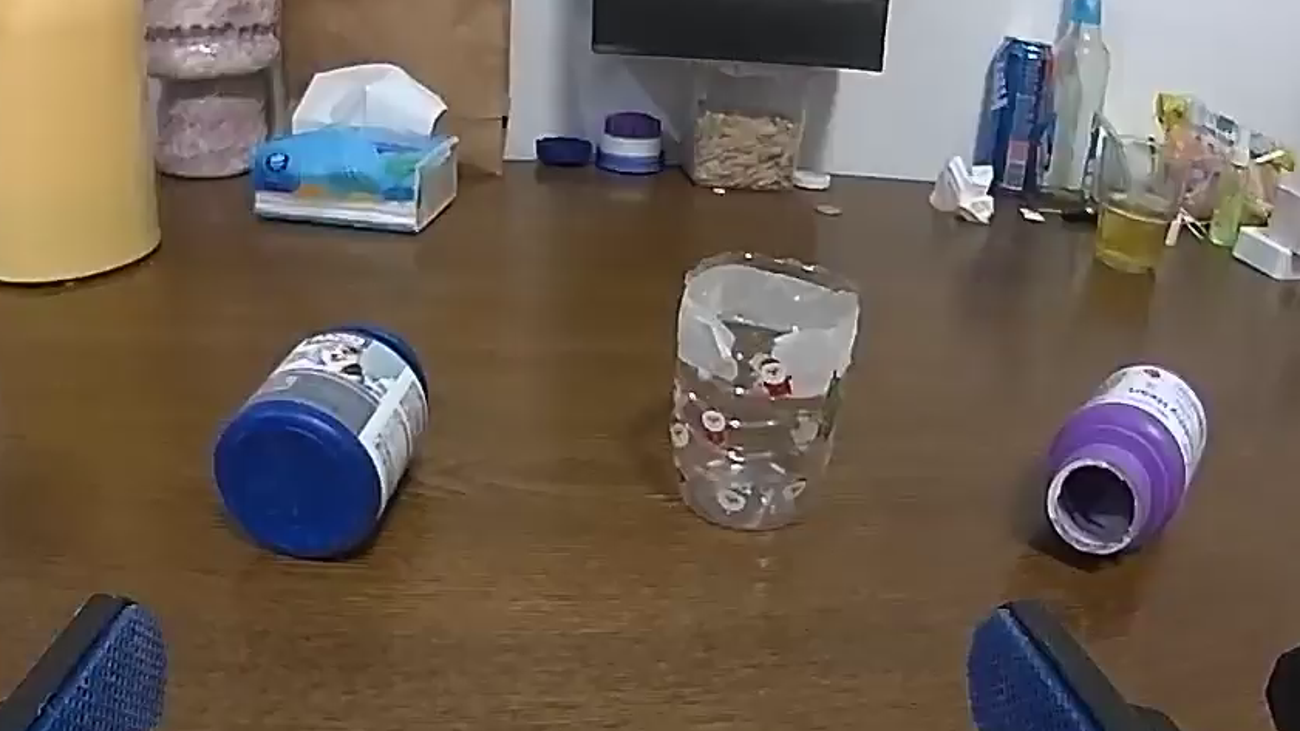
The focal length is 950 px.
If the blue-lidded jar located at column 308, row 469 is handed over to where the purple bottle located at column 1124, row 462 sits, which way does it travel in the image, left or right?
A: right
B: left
A: right

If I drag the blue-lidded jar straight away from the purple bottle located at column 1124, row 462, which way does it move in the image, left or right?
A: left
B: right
A: left

